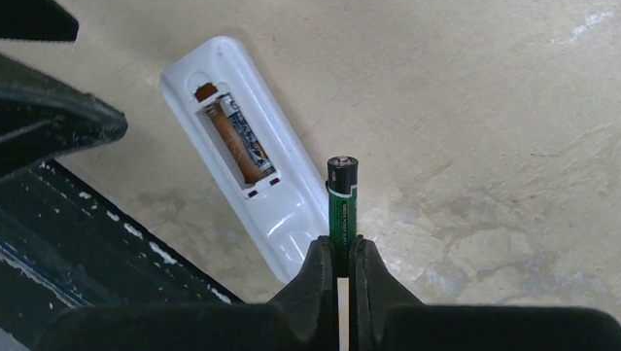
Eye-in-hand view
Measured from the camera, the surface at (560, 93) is 197 millimeters away.
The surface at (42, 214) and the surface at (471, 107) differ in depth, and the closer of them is the surface at (471, 107).
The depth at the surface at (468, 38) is 200 millimeters.
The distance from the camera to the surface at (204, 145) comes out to 224 millimeters.
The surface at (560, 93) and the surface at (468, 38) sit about 53 millimeters from each other.
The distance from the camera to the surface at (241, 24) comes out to 222 millimeters.
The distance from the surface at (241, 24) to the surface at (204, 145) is 66 millimeters.
